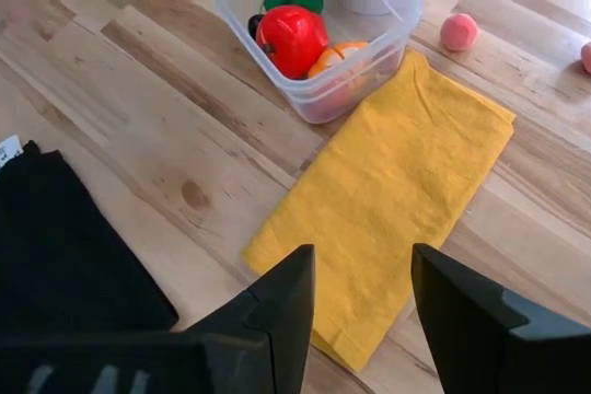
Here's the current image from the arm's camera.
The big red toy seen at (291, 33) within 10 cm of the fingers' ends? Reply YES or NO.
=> NO.
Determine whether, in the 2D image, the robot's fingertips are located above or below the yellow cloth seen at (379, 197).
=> Below.
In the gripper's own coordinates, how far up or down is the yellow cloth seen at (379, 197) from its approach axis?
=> 1.7 in down.
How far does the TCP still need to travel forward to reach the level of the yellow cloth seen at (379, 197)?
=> 6.7 in.
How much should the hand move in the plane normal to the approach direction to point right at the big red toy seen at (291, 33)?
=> 1.8 in left, then 3.1 in up.
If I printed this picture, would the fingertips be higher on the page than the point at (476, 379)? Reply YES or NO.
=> YES.
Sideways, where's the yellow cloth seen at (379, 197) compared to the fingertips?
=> 1.0 in right.
